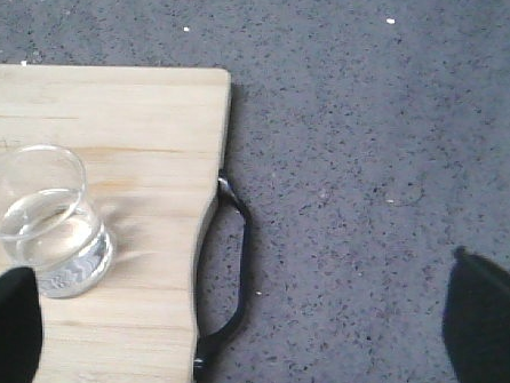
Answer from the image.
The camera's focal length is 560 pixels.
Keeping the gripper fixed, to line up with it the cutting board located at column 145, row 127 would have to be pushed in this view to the right.
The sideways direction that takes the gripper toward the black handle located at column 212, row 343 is left.
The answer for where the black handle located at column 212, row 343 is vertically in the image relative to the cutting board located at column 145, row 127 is down.
